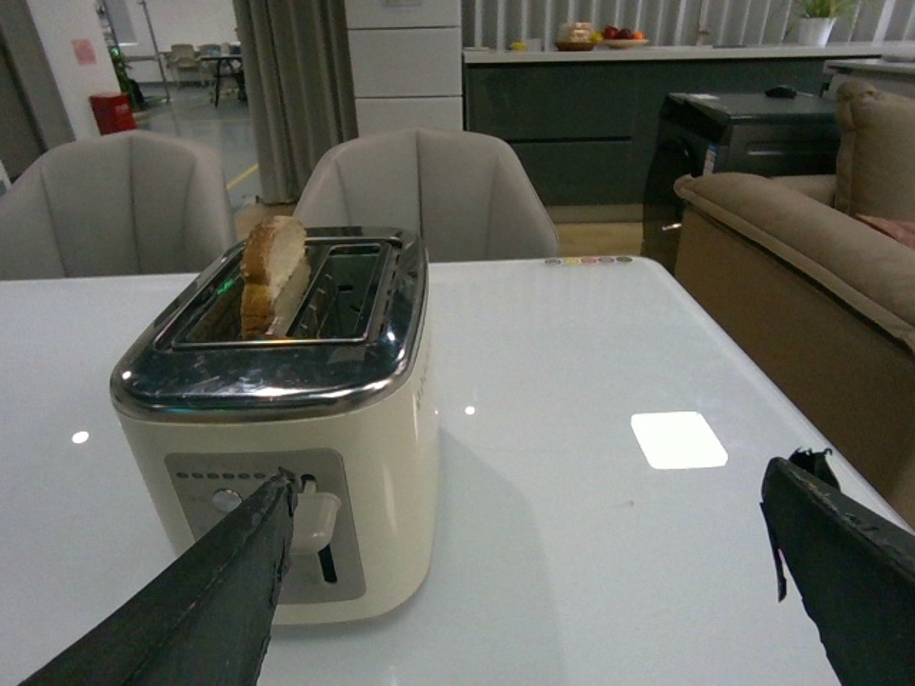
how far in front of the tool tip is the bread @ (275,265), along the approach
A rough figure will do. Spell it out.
twenty-four centimetres
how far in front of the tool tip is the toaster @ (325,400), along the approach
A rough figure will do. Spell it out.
thirteen centimetres
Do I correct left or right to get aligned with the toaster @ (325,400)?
left
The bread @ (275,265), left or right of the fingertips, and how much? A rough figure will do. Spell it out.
left: twelve centimetres
